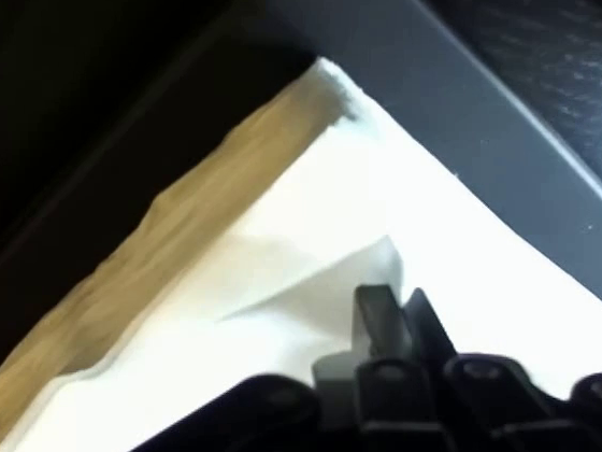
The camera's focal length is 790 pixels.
Measured from the camera, the point at (212, 417) is 11.3cm away.
The camera sees the dark holder @ (496, 137) at a depth of 23.7cm.
The point at (534, 129) appears at a camera distance of 23.7cm.
The photo places the point at (331, 102) at a depth of 20.1cm.
The point at (244, 15) and the point at (17, 389) differ in depth, and the closer of them is the point at (244, 15).
The dark holder @ (496, 137) and the point at (534, 129) sit about 1.1cm from each other.
The estimated depth of the point at (391, 101) from the camera is 22.6cm.
The distance between the camera and the point at (341, 169) comes out to 19.8cm.
